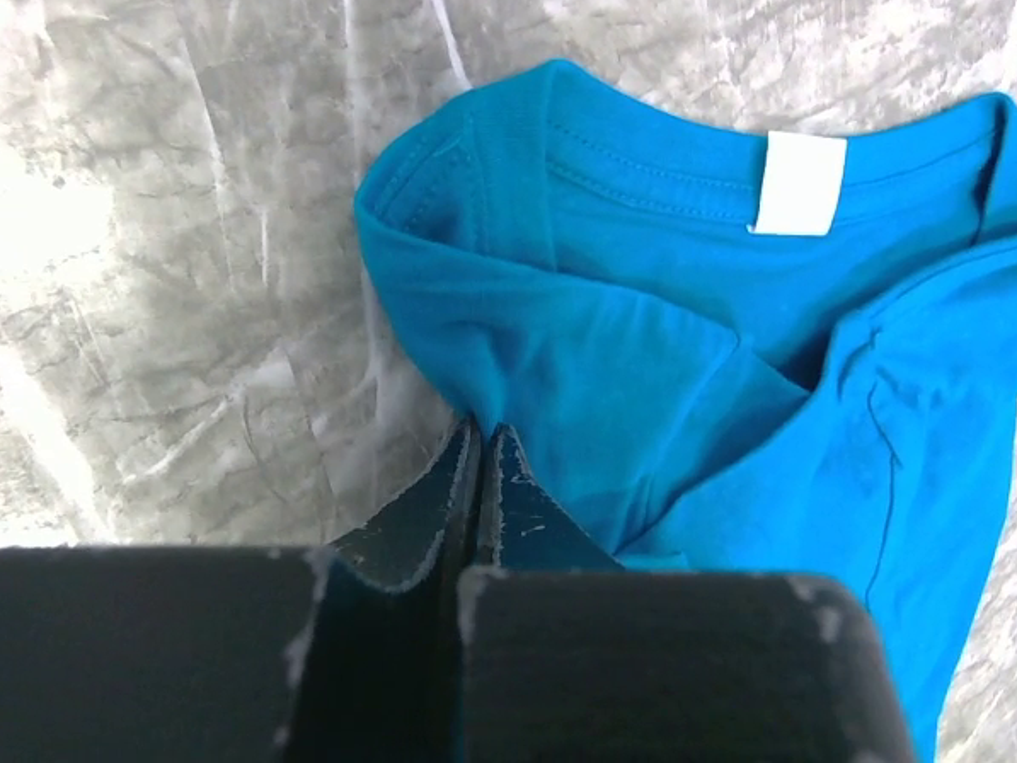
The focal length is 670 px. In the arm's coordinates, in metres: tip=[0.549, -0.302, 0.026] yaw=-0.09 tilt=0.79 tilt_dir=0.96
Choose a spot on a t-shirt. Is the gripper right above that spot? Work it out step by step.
T-shirt: pixel (731, 395)
Where the gripper would land: (484, 434)
Offset right in the picture ≈ 0.069 m
Offset up in the picture ≈ 0.003 m
Picture right, in the arm's axes = (cos(yaw), sin(yaw)) = (cos(-0.09), sin(-0.09)) = (0.996, -0.090)
Picture up, in the arm's axes = (-sin(yaw), cos(yaw)) = (0.090, 0.996)
Move = offset right × picture right + offset up × picture up = 0.069 × (0.996, -0.090) + 0.003 × (0.090, 0.996) = (0.069, -0.003) m
Target = tip + move = (0.549, -0.302) + (0.069, -0.003) = (0.618, -0.305) m
Length of the move = √(0.069² + (-0.003)²) = 0.069 m
Lined up (within 0.02 m)? 0.069 ≥ 0.02, so no
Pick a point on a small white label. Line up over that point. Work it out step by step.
Small white label: pixel (803, 166)
Where the gripper would land: (484, 434)
Offset right in the picture ≈ 0.084 m
Offset up in the picture ≈ 0.062 m
Picture right, in the arm's axes = (cos(yaw), sin(yaw)) = (cos(-0.09), sin(-0.09)) = (0.996, -0.090)
Picture up, in the arm's axes = (-sin(yaw), cos(yaw)) = (0.090, 0.996)
Move = offset right × picture right + offset up × picture up = 0.084 × (0.996, -0.090) + 0.062 × (0.090, 0.996) = (0.089, 0.054) m
Target = tip + move = (0.549, -0.302) + (0.089, 0.054) = (0.638, -0.248) m
Length of the move = √(0.089² + 0.054²) = 0.104 m
Lined up before moving (within 0.02 m)? 0.104 ≥ 0.02, so no
